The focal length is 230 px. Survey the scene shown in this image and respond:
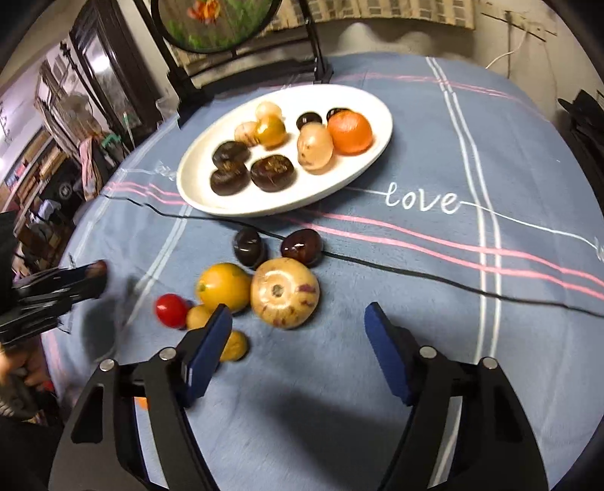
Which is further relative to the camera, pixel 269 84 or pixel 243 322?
pixel 269 84

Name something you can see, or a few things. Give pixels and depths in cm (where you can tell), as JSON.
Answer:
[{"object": "plate", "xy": [377, 150], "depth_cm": 17.5}, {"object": "thin black cable", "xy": [415, 273]}, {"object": "pale round fruit", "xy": [285, 292], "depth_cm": 13.8}]

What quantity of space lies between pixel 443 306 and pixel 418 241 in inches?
2.07

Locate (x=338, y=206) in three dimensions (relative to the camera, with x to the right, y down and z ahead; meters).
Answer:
(0.034, -0.035, 0.197)

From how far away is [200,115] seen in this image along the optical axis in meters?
0.440

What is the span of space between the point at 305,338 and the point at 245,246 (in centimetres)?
8.2

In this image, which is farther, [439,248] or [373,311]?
[439,248]

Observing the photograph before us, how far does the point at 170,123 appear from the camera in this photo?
1.607ft

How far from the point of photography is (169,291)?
203 millimetres

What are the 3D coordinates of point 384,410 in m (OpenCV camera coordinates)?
(0.051, 0.098, 0.106)

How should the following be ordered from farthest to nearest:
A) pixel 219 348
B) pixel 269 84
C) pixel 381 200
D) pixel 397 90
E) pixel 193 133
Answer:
pixel 269 84
pixel 193 133
pixel 397 90
pixel 381 200
pixel 219 348

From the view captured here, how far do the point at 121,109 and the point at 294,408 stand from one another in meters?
1.954

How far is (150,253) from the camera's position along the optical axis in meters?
0.239

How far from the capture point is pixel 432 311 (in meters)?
0.129

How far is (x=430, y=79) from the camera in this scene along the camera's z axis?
0.883 ft

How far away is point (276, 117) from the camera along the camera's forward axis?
0.795 ft

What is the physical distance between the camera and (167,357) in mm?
66

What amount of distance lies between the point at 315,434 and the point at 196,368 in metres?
0.095
